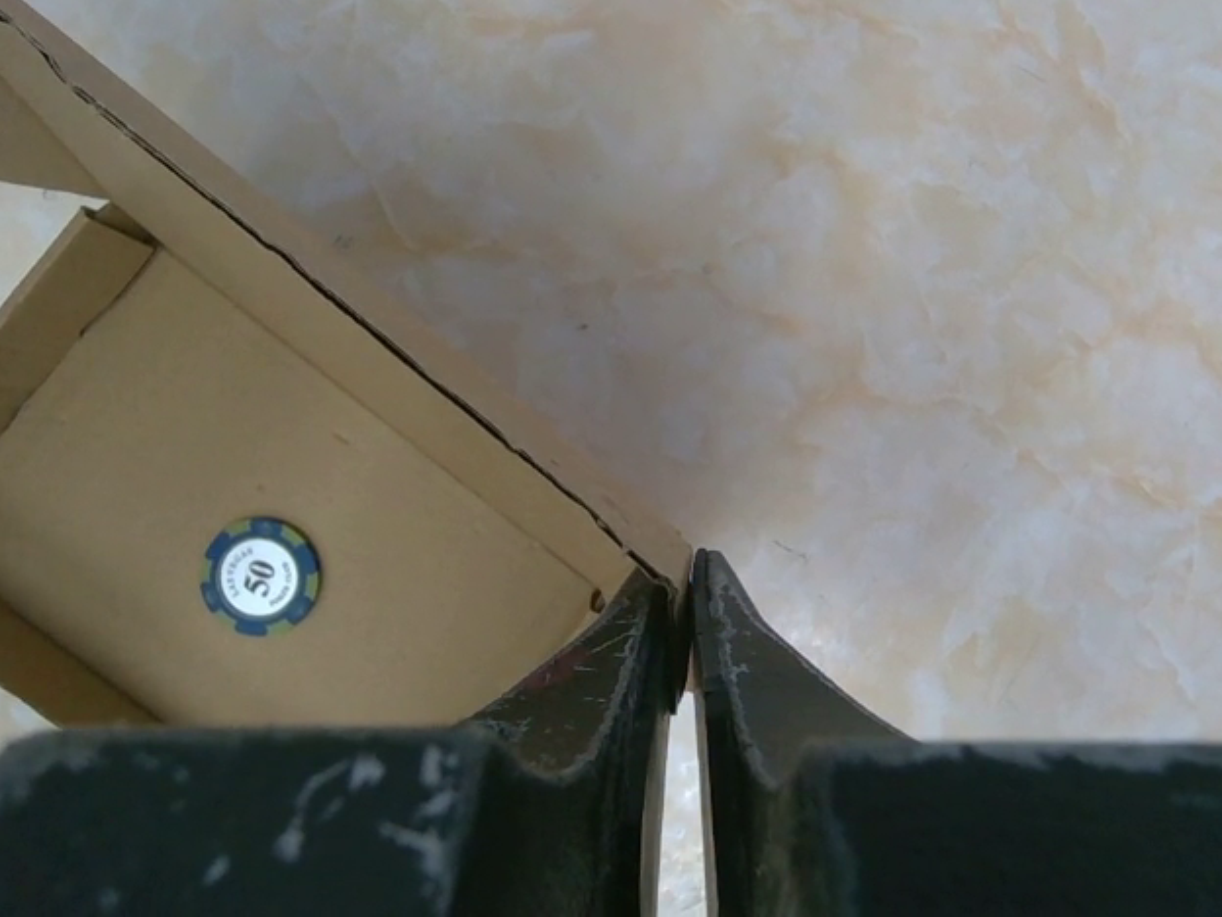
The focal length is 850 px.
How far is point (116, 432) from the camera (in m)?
0.283
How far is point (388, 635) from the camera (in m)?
0.289
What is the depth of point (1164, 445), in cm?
29.9
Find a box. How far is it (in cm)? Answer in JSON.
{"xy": [194, 386], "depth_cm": 28.3}
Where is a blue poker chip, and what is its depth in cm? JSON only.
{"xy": [263, 575], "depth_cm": 28.6}
